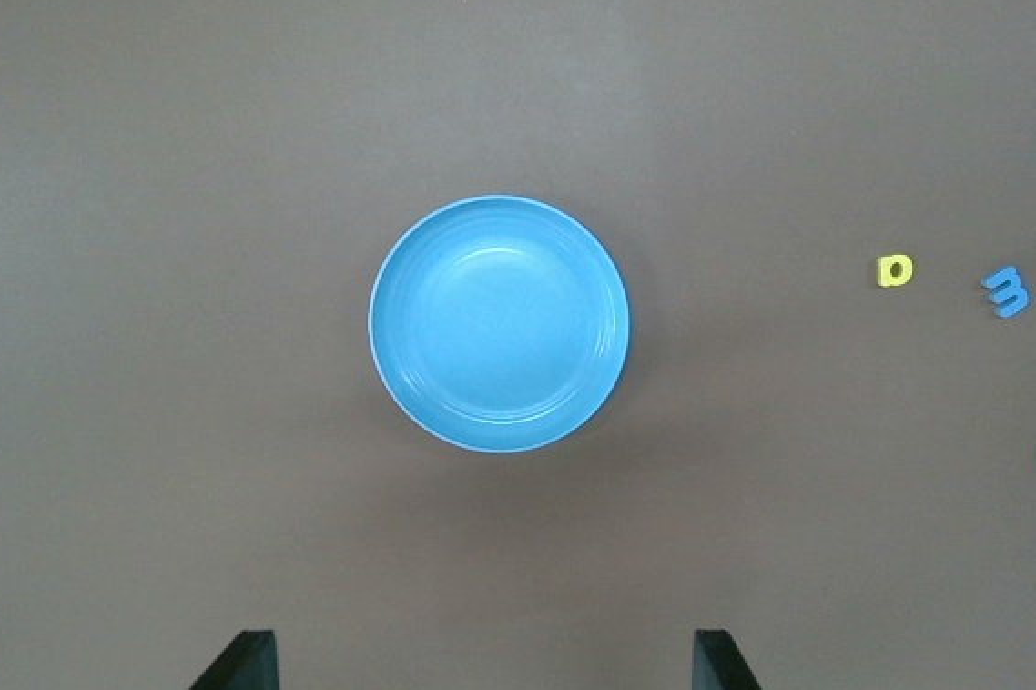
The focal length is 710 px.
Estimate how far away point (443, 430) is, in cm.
55.4
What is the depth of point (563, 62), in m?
0.513
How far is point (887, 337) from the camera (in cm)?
55.8
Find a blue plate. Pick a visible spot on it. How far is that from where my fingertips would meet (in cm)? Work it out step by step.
Where the fingertips would meet: pixel (487, 646), depth ≈ 16.4 cm
Blue plate: pixel (499, 299), depth ≈ 54.6 cm
Ahead = object depth - fingertip depth = 54.6 - 16.4 = 38.2 cm
Right of the fingertips ≈ -1.5 cm
Down from the fingertips ≈ -12.4 cm
Straight-line distance = √(ahead² + right² + down²) = √(38.2² + (-1.5)² + (-12.4)²) = 40.2 cm
